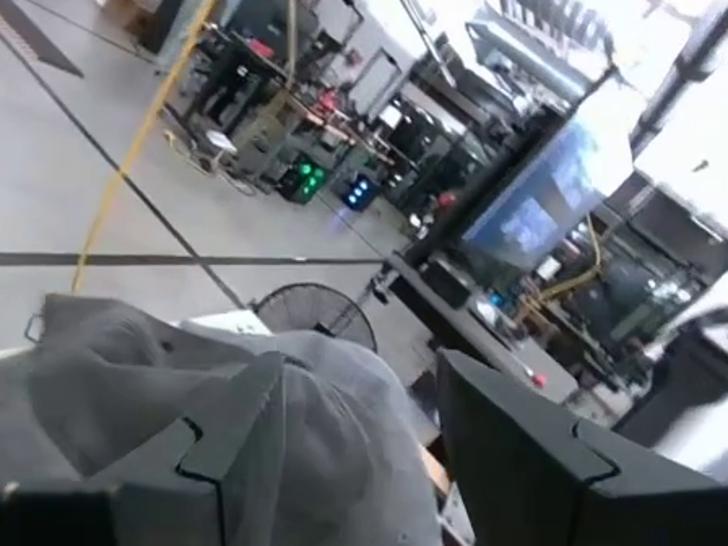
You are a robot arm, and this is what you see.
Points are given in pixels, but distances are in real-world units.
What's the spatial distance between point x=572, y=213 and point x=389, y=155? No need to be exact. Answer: 418 cm
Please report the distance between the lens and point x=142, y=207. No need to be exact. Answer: 295 cm
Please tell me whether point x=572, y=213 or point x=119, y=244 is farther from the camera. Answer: point x=119, y=244
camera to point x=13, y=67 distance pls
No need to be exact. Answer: 324 cm
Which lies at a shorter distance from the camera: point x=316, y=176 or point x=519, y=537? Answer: point x=519, y=537
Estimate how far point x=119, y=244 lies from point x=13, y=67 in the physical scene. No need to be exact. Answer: 183 cm
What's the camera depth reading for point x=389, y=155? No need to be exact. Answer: 554 cm
